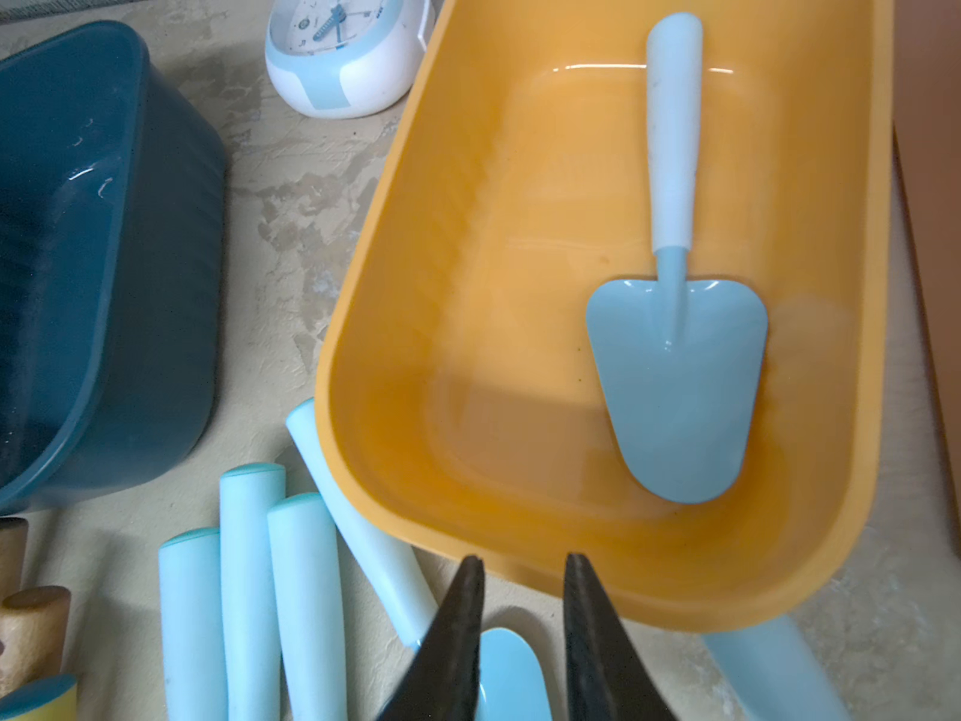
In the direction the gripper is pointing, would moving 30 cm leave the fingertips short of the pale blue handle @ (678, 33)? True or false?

false

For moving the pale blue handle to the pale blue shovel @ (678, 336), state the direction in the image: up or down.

down

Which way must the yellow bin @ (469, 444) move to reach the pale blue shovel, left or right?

right

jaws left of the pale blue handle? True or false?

true

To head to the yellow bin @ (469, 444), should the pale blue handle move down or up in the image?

down

